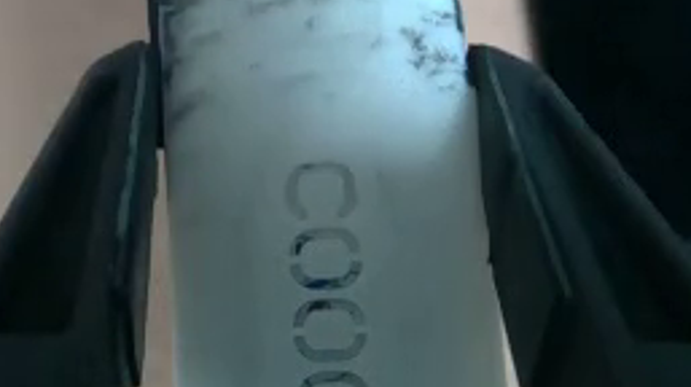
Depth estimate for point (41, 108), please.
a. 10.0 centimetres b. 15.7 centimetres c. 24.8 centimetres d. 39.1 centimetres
c.
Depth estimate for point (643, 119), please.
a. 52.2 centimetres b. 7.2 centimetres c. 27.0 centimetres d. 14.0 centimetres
c.
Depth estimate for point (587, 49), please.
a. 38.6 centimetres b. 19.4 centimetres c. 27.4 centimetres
c.
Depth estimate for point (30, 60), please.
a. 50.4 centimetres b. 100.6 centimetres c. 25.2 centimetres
c.
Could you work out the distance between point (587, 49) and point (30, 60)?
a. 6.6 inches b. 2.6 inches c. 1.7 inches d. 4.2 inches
a.
